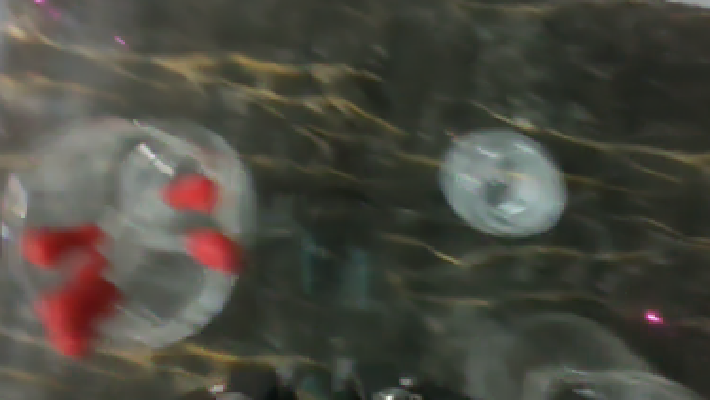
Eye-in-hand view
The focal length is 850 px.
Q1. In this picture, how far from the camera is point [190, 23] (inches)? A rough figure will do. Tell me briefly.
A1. Point [190, 23] sits about 16 inches away.

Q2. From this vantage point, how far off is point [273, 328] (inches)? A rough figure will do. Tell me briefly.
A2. Close to 17 inches.

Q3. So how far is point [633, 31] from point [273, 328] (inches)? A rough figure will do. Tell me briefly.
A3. Around 9 inches, point to point.

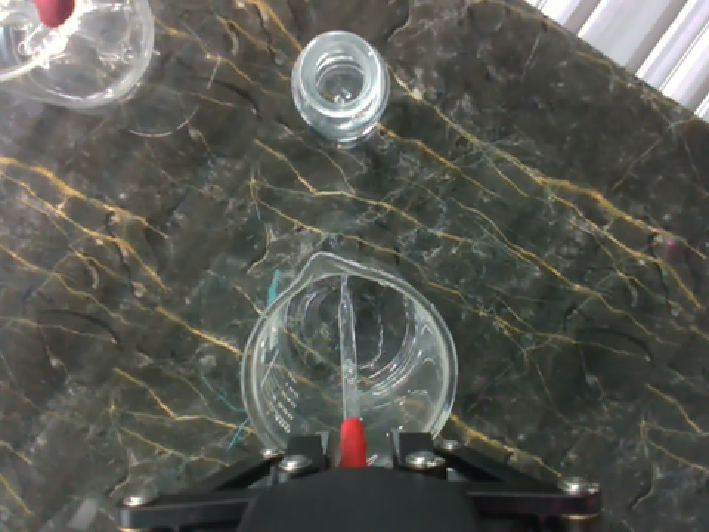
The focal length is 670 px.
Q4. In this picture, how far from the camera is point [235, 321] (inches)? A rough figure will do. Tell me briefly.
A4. Point [235, 321] sits about 15 inches away.

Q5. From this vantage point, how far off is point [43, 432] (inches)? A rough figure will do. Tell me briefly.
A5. Close to 15 inches.

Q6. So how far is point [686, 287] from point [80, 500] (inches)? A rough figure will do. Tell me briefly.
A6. Around 14 inches, point to point.

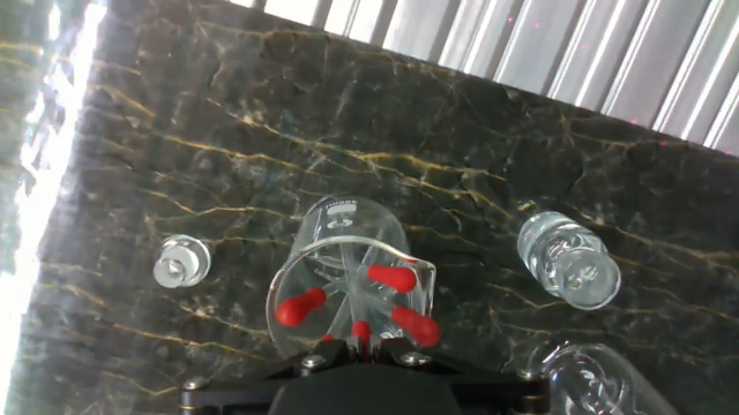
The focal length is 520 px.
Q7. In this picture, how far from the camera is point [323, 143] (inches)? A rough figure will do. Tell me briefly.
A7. Point [323, 143] sits about 14 inches away.

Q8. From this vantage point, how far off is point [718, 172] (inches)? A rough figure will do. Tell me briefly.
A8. Close to 14 inches.

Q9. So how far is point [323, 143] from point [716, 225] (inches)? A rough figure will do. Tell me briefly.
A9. Around 11 inches, point to point.

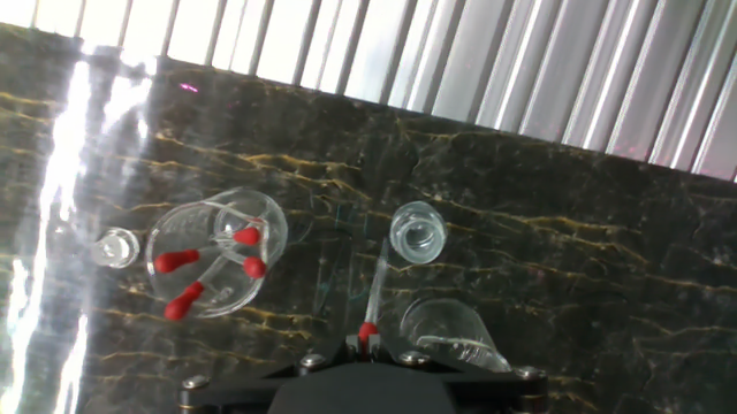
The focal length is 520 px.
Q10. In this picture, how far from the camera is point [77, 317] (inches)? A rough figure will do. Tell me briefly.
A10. Point [77, 317] sits about 19 inches away.

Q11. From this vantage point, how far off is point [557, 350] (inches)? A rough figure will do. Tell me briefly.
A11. Close to 19 inches.

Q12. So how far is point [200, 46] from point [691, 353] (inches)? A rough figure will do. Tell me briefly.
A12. Around 20 inches, point to point.

